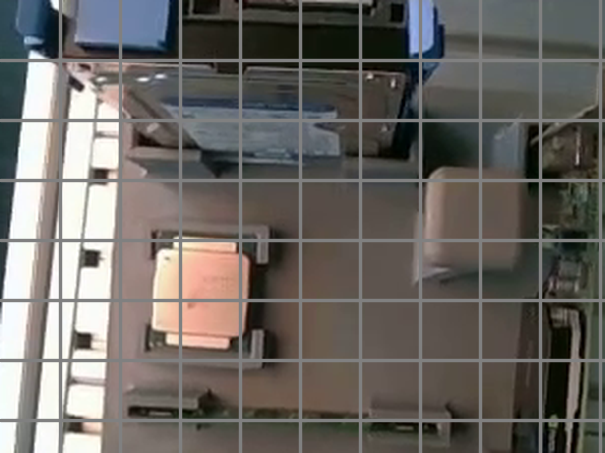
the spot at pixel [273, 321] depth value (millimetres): 368
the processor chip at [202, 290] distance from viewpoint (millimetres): 358
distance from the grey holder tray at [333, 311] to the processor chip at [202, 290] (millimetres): 61
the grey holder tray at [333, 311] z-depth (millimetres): 367
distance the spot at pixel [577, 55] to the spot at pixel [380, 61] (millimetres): 192
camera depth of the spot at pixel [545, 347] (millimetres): 291
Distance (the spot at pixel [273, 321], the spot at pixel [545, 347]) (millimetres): 129
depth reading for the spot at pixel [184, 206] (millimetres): 377
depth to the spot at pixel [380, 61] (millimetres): 226
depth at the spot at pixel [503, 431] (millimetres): 355
